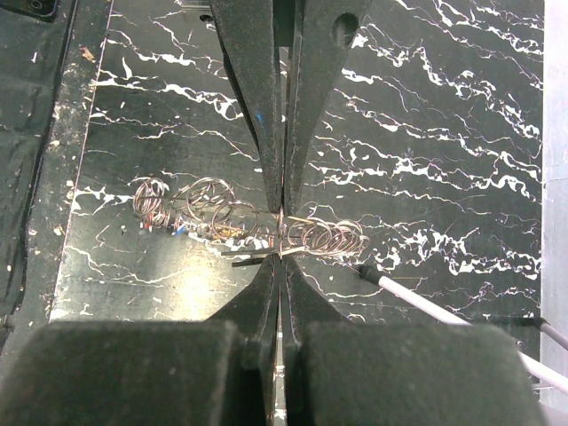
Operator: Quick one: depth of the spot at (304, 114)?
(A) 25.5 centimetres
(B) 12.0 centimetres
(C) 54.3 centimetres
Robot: (B)
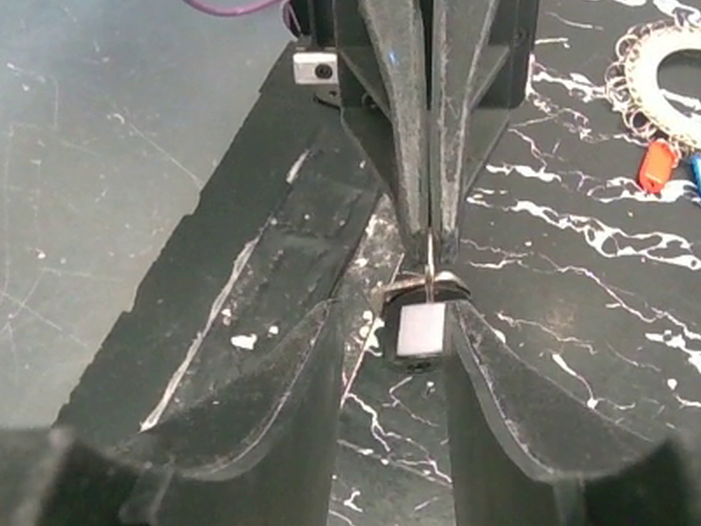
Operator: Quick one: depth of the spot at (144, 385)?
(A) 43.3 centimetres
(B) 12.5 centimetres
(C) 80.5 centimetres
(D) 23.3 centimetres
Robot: (A)
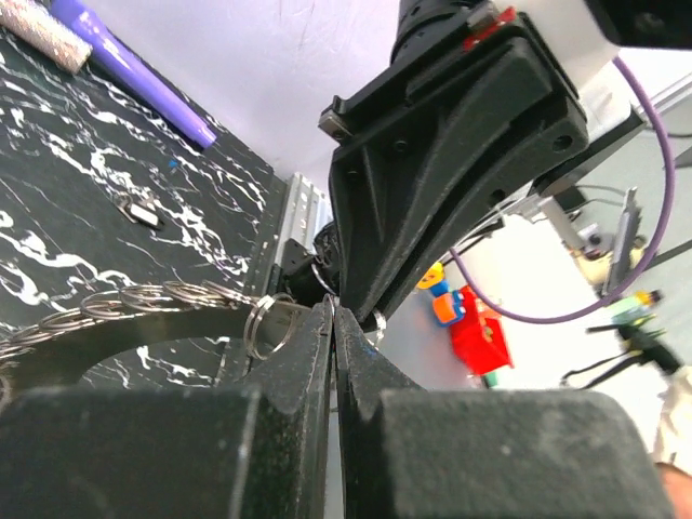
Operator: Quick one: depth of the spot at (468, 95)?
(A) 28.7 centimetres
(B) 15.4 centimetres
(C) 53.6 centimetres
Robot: (B)
